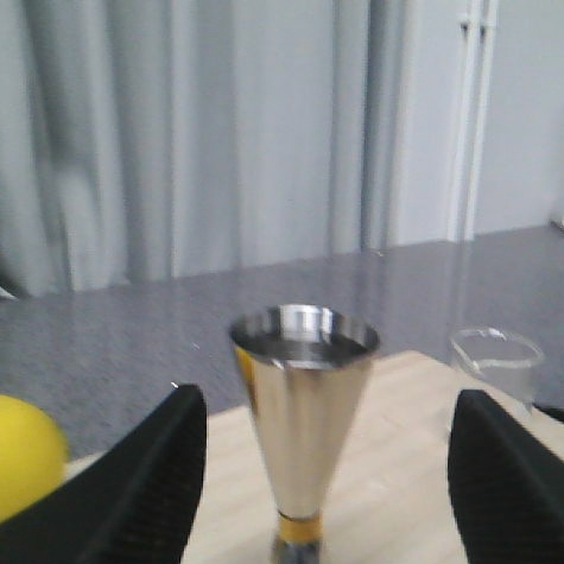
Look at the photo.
* **gripper lateral delta to the yellow lemon at (8, 445):** 0.119 meters to the left
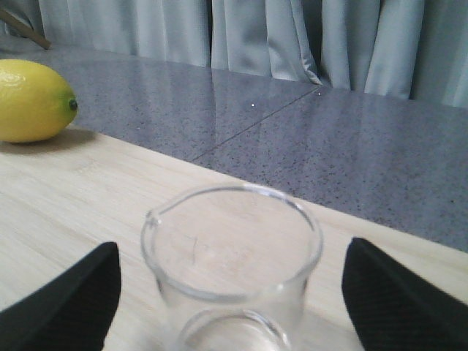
* **gripper lateral delta to the yellow lemon at (38, 100):** 0.140 meters to the left
